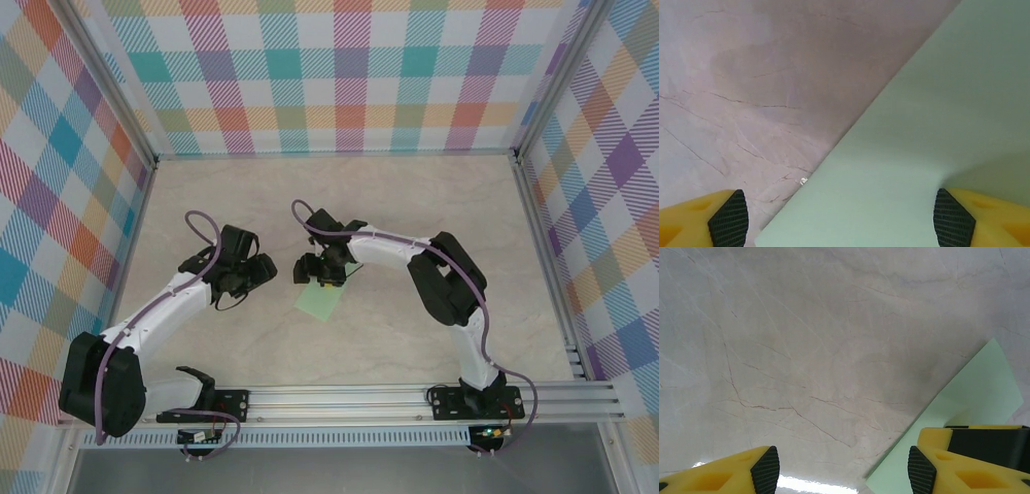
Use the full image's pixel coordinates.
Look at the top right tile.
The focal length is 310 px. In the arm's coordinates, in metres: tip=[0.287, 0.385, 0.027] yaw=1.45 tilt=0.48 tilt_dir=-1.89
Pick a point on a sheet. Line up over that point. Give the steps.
Sheet: pixel (964, 96)
Going straight down, the gripper lands at: (859, 177)
Gap right in the picture ≈ 0.030 m
Gap up in the picture ≈ 0.036 m
Picture right, in the arm's axes = (cos(yaw), sin(yaw)) = (cos(1.45), sin(1.45)) = (0.121, 0.993)
Picture up, in the arm's axes = (-sin(yaw), cos(yaw)) = (-0.993, 0.121)
Move = gap right * picture right + gap up * picture up = 0.030 * (0.121, 0.993) + 0.036 * (-0.993, 0.121) = (-0.032, 0.034) m
Goal = tip + move = (0.287, 0.385) + (-0.032, 0.034) = (0.255, 0.419) m
Distance to move = sqrt((-0.032)^2 + 0.034^2) = 0.047 m
Lined up to begin with (within 0.02 m)? 0.047 >= 0.02, so no
